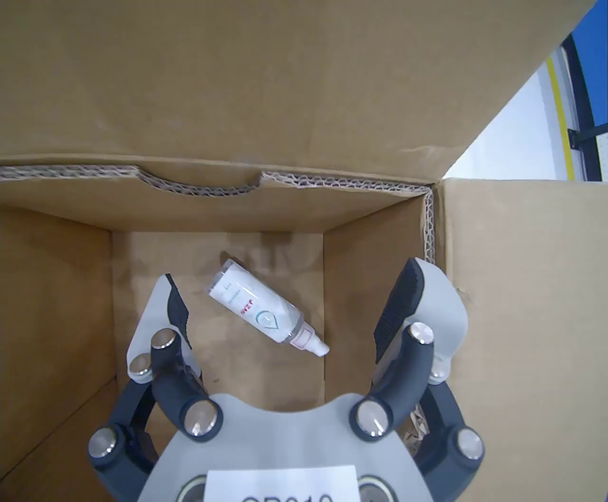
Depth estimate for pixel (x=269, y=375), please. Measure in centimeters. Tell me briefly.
Looks like 25.3 cm.
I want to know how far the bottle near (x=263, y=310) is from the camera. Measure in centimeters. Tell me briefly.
I'd say 21.0 cm.
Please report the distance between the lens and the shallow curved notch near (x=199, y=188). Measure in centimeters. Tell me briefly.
That's 12.3 cm.
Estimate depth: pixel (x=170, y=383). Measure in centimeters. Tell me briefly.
Maybe 6.9 cm.
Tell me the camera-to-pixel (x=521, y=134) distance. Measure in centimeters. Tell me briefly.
Roughly 119.3 cm from the viewpoint.
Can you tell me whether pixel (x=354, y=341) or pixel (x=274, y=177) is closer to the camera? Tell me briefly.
Pixel (x=274, y=177) is closer.
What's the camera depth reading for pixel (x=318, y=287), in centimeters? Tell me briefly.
Looks like 26.3 cm.
